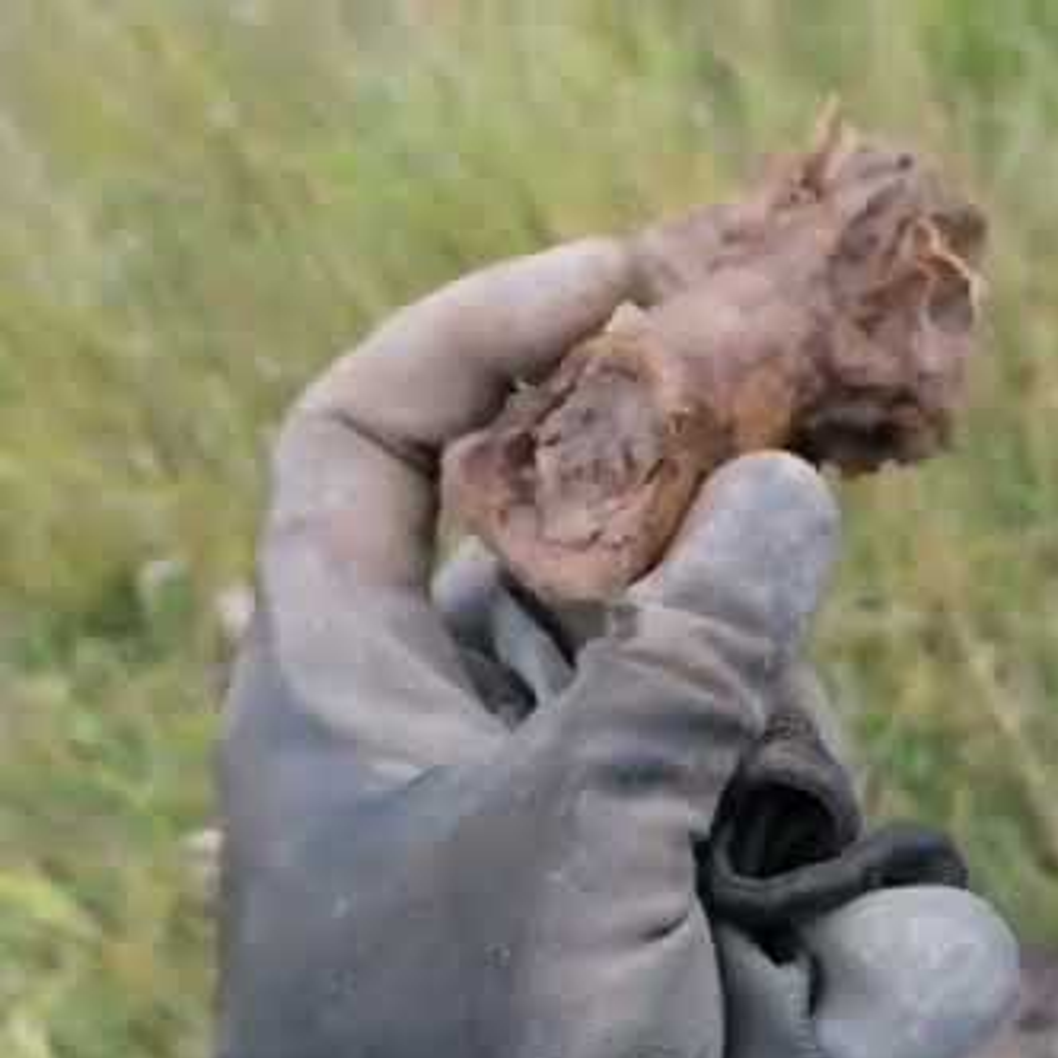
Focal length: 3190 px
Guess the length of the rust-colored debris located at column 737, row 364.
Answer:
0.093 m
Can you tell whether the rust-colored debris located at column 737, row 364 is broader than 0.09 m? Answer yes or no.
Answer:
No
